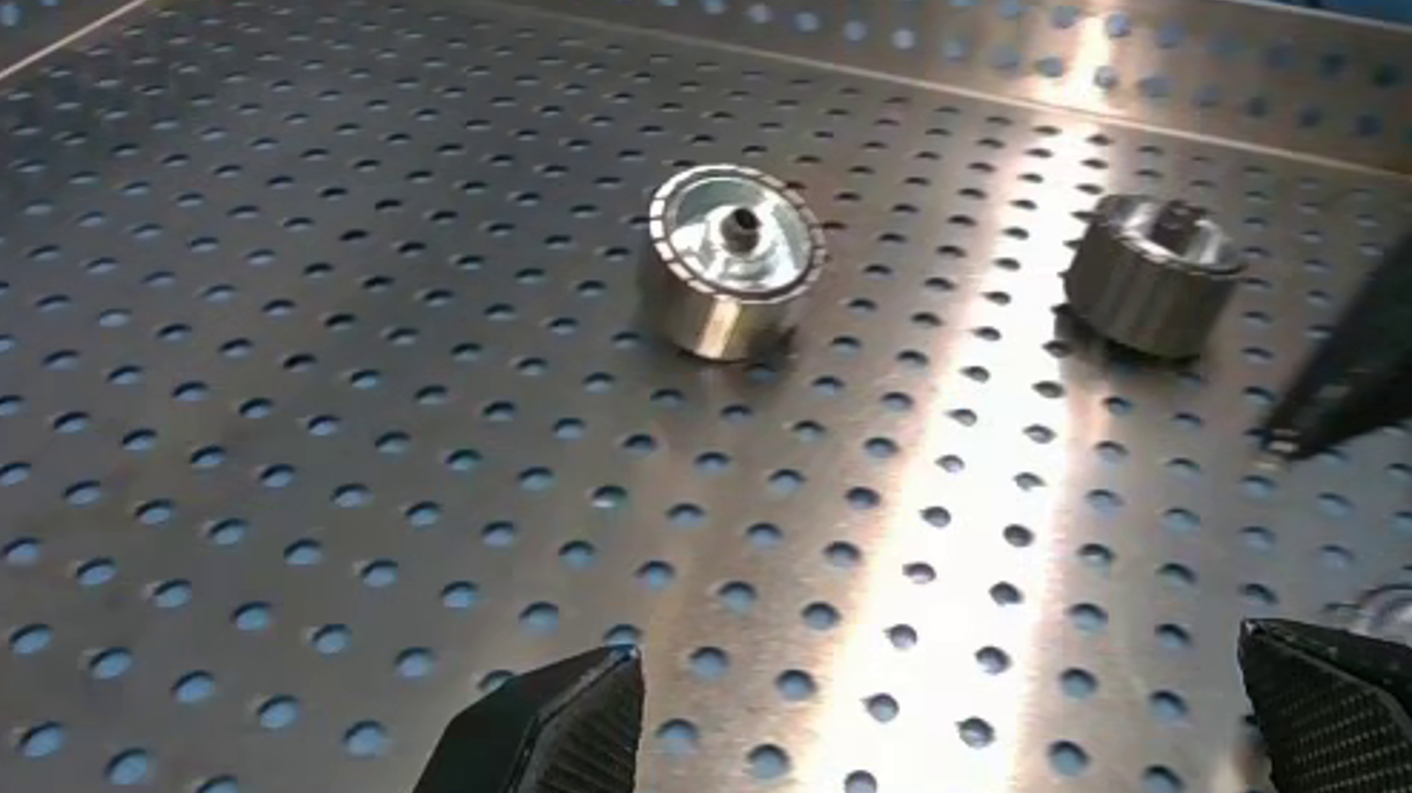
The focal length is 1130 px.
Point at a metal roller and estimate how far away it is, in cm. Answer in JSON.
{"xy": [734, 253], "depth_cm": 25.2}
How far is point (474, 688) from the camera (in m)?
0.201
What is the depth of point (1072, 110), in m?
0.356
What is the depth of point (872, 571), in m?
0.223
